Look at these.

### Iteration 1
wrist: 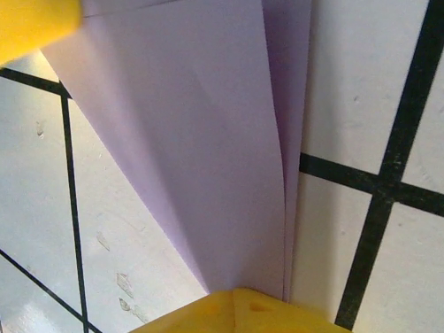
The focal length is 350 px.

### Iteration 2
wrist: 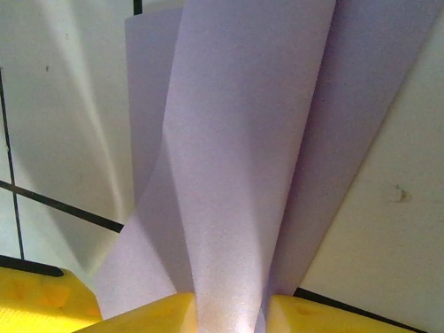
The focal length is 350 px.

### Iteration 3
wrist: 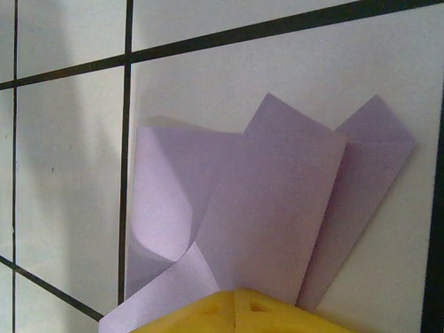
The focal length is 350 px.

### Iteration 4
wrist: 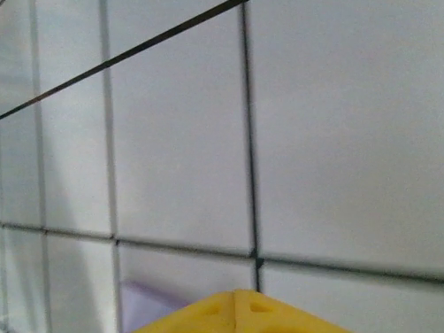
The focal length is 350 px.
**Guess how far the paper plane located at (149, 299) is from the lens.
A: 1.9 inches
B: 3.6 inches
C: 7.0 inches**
C: 7.0 inches

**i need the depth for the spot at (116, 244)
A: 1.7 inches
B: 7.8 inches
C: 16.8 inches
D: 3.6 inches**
B: 7.8 inches

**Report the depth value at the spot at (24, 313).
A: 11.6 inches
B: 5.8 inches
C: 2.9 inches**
A: 11.6 inches

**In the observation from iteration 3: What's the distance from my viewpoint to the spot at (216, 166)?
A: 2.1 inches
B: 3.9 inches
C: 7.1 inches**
B: 3.9 inches

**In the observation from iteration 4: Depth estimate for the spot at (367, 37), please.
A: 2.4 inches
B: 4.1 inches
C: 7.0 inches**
B: 4.1 inches

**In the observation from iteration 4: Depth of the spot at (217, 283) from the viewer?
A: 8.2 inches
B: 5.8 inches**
B: 5.8 inches

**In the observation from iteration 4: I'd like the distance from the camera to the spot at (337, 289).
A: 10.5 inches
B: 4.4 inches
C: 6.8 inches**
B: 4.4 inches

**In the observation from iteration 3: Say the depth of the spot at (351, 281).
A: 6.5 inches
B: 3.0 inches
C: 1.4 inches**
B: 3.0 inches

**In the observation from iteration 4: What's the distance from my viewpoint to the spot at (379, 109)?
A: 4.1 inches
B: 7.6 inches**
A: 4.1 inches

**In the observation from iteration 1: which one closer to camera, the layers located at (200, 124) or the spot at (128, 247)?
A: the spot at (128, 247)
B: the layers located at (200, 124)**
B: the layers located at (200, 124)

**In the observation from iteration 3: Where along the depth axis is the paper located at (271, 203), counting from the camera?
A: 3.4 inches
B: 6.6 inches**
A: 3.4 inches

